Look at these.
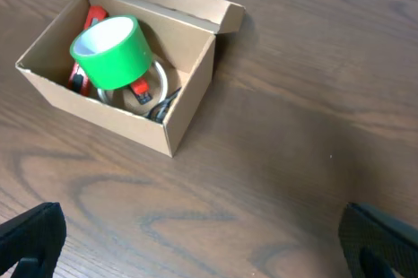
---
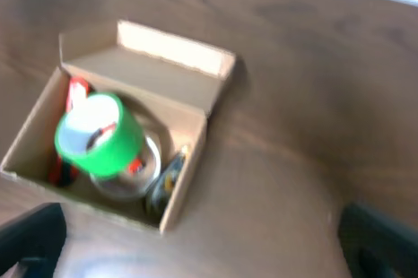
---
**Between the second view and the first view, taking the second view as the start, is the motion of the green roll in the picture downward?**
no

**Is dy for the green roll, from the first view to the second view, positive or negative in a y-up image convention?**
negative

